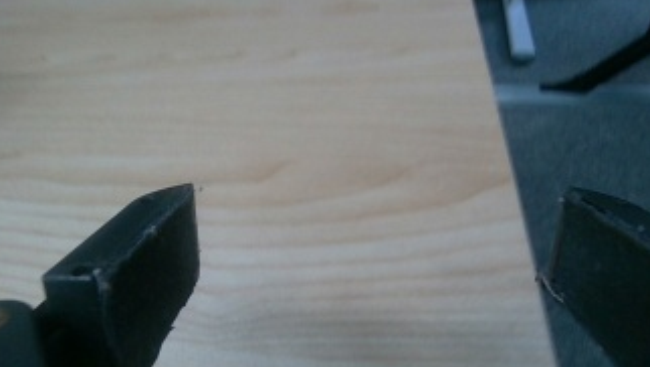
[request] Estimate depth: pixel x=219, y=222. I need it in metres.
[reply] Depth: 0.17 m.
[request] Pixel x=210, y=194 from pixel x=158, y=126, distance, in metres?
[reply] 0.06 m
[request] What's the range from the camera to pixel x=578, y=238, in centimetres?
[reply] The depth is 8 cm.
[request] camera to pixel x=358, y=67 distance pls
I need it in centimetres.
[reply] I'd say 24 cm.
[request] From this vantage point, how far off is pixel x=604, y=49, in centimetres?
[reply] 122 cm.
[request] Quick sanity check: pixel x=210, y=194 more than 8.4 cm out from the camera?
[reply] yes
